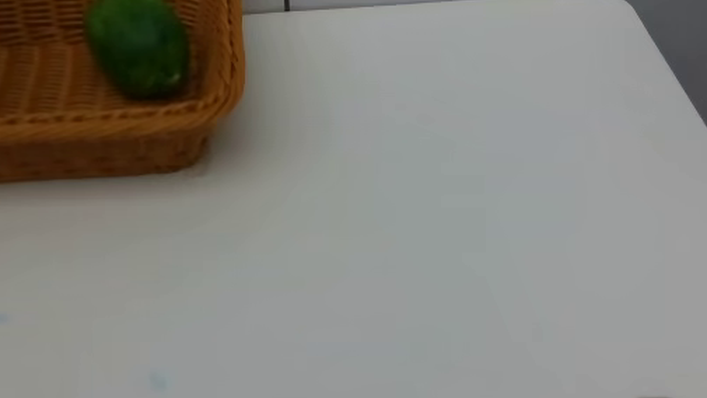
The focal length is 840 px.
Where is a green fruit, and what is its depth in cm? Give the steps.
Pixel: (136, 34)
Opposite edges: (98, 64), (180, 22)
Span in the image = √((180 - 98)² + (64 - 22)²) = 92 px
True span ≈ 6.2 cm
Distance = focal length × true span / span in the image = 840 × 6.2 / 92 = 56.6 cm
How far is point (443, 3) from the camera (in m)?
0.69
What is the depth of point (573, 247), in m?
0.50
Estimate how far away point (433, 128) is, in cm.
57.6
